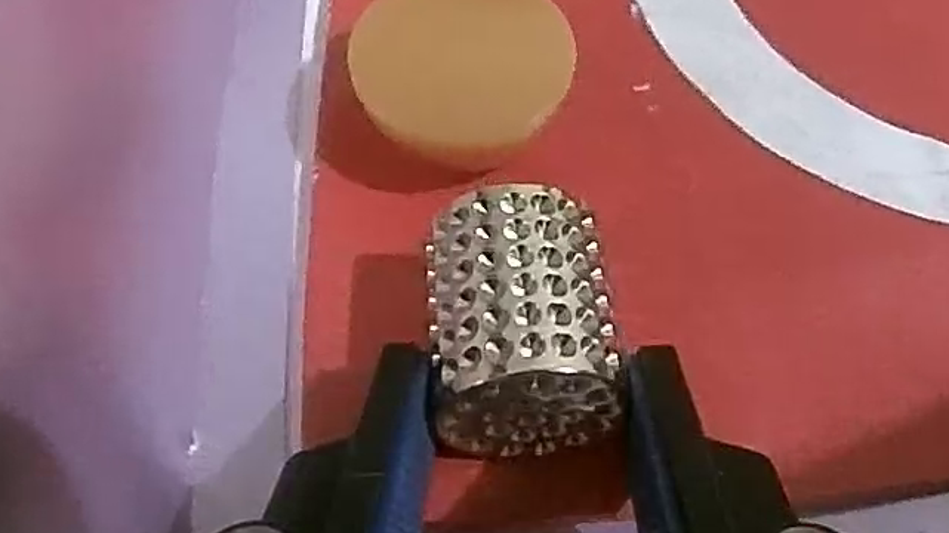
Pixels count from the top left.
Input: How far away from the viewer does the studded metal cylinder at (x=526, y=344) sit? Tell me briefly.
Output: The estimated depth of the studded metal cylinder at (x=526, y=344) from the camera is 0.111 meters.
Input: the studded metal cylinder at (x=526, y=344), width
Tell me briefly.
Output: The breadth of the studded metal cylinder at (x=526, y=344) is about 0.023 meters.
